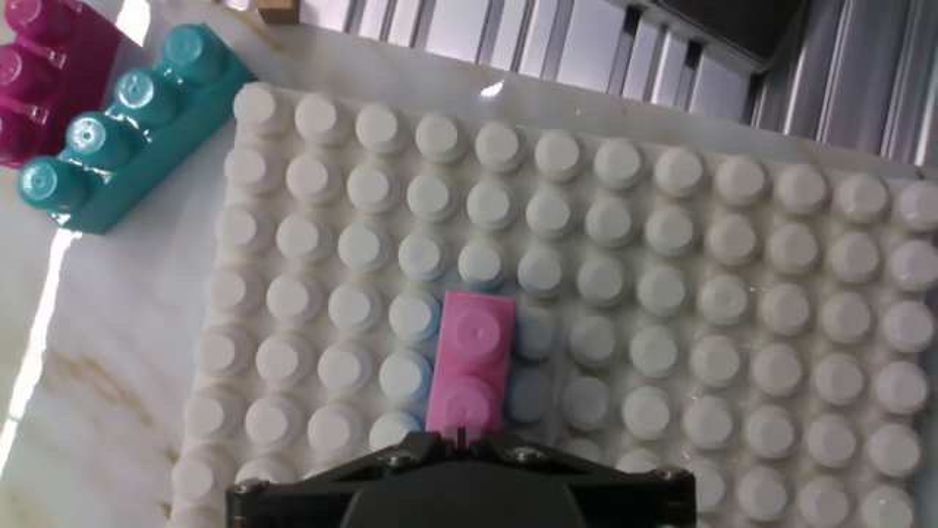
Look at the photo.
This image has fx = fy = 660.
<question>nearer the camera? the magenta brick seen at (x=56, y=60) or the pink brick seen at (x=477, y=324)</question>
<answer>The pink brick</answer>
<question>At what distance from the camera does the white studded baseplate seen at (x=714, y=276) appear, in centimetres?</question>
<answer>35.6 cm</answer>
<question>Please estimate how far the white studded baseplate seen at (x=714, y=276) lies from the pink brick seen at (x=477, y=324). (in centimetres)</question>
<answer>14.8 cm</answer>
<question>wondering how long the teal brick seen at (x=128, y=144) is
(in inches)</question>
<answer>4.8 in</answer>
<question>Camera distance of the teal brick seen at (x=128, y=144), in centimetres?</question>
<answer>34.2 cm</answer>
